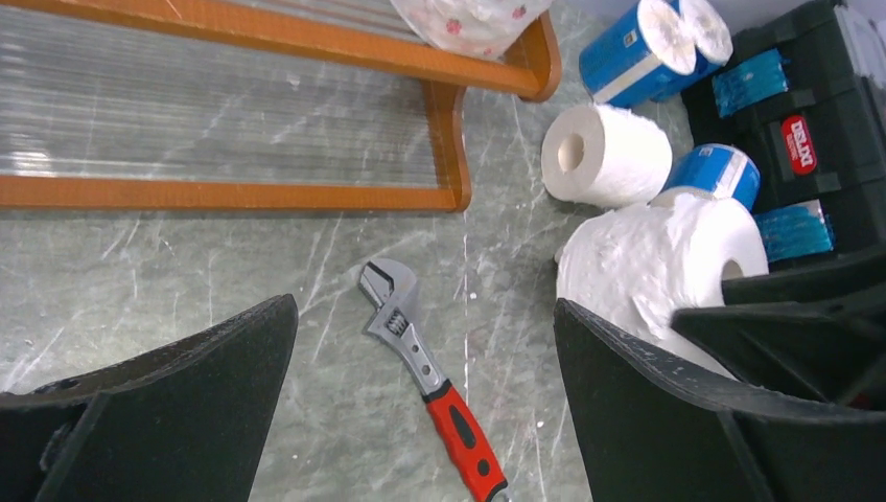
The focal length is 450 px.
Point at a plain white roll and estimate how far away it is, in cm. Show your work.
Location: (607, 157)
Endpoints: (542, 145), (670, 167)
Size in the image = sqrt((670 - 542)^2 + (167 - 145)^2) = 130 px
Real size ≈ 14.1 cm
Depth = focal length * real size / size in the image = 450 * 14.1 / 130 = 48.8 cm
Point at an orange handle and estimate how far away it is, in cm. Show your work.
Location: (469, 449)
Endpoints: (449, 451), (481, 432)
Size in the image = sqrt((481 - 449)^2 + (451 - 432)^2) = 37 px
Real size ≈ 3.3 cm
Depth = focal length * real size / size in the image = 450 * 3.3 / 37 = 40.1 cm
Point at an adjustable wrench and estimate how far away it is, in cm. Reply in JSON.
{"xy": [389, 282], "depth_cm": 39.1}
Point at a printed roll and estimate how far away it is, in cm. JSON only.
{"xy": [640, 54], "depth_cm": 54.7}
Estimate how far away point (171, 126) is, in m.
0.347
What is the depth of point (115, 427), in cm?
6.7
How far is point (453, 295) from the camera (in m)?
0.434
